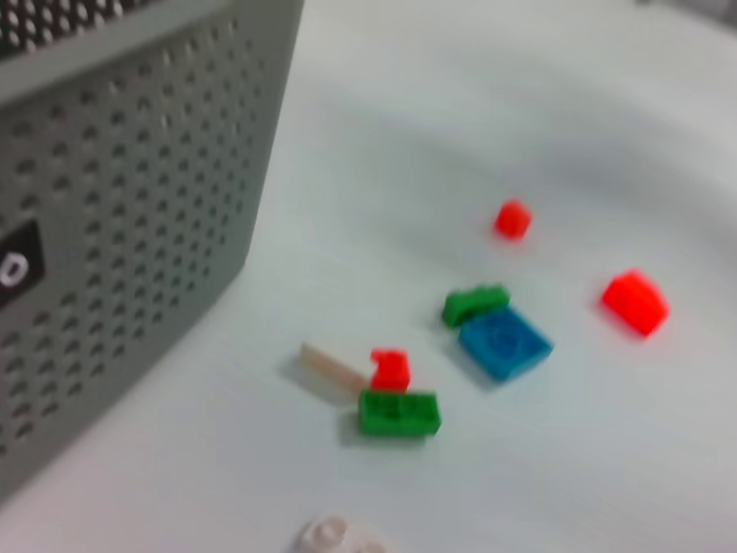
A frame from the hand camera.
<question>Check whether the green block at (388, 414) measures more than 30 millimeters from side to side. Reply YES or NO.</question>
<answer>NO</answer>
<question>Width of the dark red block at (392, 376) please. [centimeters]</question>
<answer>~1.4 centimeters</answer>
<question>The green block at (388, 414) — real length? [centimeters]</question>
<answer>~3.3 centimeters</answer>
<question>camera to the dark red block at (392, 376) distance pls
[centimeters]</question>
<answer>~32.1 centimeters</answer>
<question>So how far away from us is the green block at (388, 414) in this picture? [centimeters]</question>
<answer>~30.7 centimeters</answer>
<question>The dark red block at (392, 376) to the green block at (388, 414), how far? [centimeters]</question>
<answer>~2.0 centimeters</answer>
